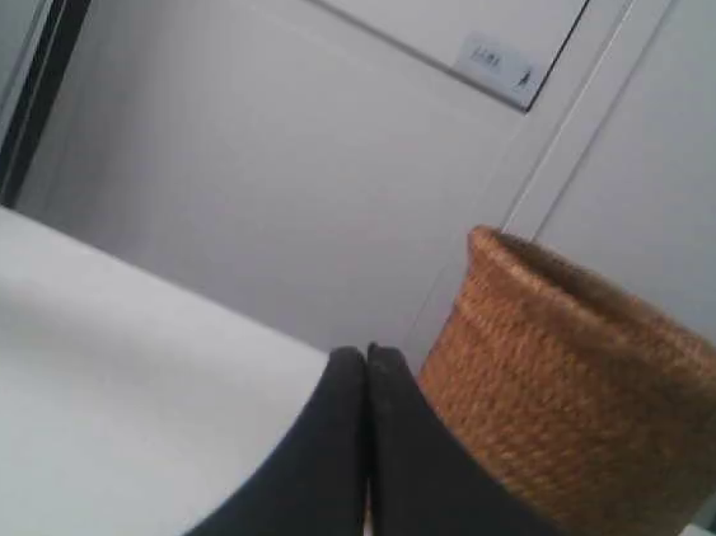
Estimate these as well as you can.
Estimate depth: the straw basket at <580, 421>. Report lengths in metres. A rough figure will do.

0.37 metres

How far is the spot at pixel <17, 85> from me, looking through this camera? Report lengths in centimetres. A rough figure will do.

93 centimetres

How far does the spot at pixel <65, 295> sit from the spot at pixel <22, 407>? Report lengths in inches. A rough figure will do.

8 inches

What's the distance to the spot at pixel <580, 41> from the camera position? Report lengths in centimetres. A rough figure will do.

89 centimetres

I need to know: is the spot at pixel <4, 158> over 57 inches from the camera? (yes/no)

no

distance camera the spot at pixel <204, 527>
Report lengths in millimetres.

67 millimetres

